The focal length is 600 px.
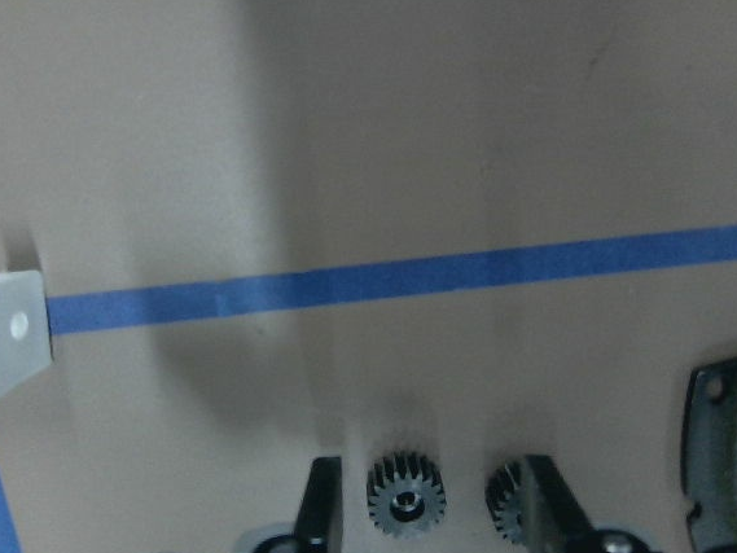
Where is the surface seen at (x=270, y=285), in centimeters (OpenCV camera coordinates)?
(-2.6, 0.2, 15.9)

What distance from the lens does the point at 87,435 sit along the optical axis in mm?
166

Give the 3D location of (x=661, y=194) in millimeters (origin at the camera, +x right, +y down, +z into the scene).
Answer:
(79, -22, 160)

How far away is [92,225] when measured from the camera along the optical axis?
0.153 m

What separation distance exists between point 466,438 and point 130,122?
124mm

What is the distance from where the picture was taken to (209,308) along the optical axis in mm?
160

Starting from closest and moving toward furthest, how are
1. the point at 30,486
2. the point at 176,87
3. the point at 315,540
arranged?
the point at 315,540 → the point at 176,87 → the point at 30,486

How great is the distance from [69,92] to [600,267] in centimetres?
14.2

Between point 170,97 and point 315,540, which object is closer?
point 315,540

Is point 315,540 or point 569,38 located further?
point 569,38

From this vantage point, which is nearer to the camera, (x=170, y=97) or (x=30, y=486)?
(x=170, y=97)

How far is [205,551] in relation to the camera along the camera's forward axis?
17.7cm

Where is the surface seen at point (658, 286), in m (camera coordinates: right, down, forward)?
(0.081, 0.003, 0.166)

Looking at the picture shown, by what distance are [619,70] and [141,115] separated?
0.119 meters

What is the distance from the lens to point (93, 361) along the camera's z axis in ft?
0.529

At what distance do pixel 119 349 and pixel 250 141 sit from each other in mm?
65

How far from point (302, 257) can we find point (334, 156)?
1.08 inches

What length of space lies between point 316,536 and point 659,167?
0.411 feet

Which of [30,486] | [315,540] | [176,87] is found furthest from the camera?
[30,486]

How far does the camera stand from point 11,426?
0.164 metres

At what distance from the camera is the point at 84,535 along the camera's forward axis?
173 millimetres

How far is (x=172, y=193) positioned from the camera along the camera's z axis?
15.2cm

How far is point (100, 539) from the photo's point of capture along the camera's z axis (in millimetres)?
174
